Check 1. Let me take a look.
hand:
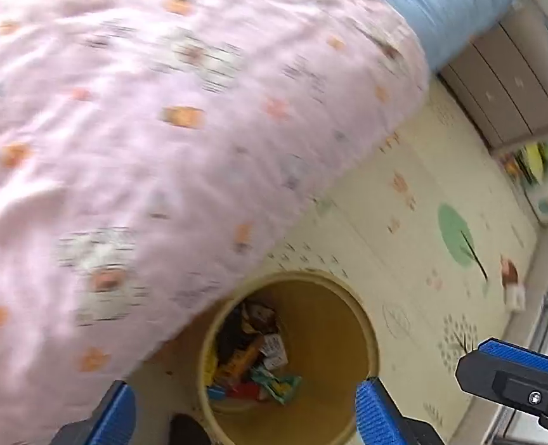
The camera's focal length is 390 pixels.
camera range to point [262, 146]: 26.0 centimeters
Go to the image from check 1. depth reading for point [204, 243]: 23.8 centimeters
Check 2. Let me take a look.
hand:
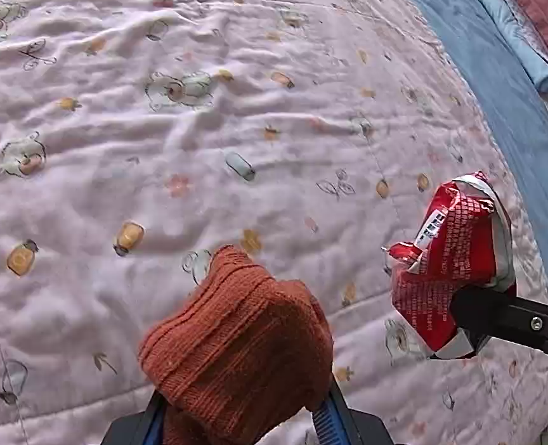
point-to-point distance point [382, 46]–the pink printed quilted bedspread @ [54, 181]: 45.4 centimeters
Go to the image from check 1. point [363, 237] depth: 93.5 centimeters
